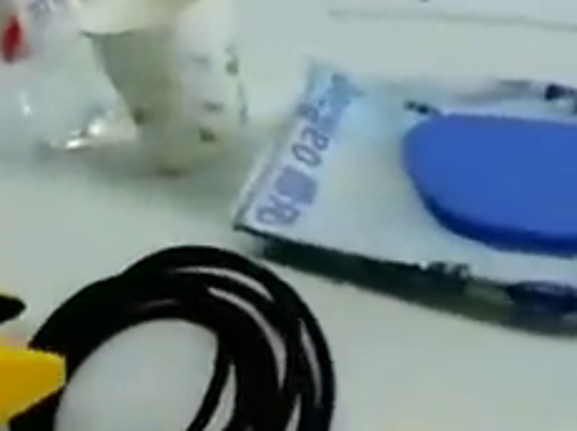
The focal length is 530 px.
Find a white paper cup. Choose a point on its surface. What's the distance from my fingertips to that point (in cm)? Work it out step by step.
Where the fingertips would meet: at (300, 425), depth ≈ 12.8 cm
White paper cup: at (164, 36), depth ≈ 19.4 cm
Ahead = object depth - fingertip depth = 19.4 - 12.8 = 6.6 cm
Right of the fingertips ≈ -4.6 cm
Down from the fingertips ≈ -12.1 cm
Straight-line distance = √(ahead² + right² + down²) = √(6.6² + (-4.6)² + (-12.1)²) = 14.5 cm
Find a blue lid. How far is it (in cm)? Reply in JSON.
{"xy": [528, 186], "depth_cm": 17.3}
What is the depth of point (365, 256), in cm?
17.3
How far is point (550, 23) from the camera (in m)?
0.28
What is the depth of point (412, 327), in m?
0.16
